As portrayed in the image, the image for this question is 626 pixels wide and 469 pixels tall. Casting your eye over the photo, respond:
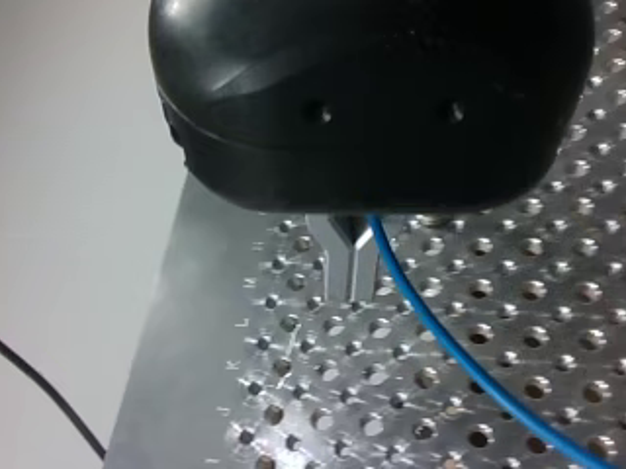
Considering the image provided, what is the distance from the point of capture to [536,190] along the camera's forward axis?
0.264 metres

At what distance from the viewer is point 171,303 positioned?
0.921ft

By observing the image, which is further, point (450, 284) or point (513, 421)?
point (450, 284)

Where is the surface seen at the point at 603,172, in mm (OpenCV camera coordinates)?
(125, -27, 261)

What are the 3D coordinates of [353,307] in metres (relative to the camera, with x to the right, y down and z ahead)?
(0.017, 0.032, 0.259)

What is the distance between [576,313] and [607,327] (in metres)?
0.012

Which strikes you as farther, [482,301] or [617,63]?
[617,63]

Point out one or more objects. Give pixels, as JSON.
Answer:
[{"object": "blue cable", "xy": [458, 356]}]

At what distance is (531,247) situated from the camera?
254 mm

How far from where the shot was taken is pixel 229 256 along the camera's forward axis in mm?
286

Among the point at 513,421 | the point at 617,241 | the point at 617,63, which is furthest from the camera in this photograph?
the point at 617,63

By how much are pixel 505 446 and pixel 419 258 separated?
0.276ft

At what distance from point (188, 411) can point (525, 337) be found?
141 millimetres

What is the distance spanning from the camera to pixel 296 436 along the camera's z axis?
23.5 cm

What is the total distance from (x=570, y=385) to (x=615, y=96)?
0.459ft

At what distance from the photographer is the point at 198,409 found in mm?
250

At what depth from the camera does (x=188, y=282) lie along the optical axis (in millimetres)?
284

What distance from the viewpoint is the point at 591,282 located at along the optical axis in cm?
23.8
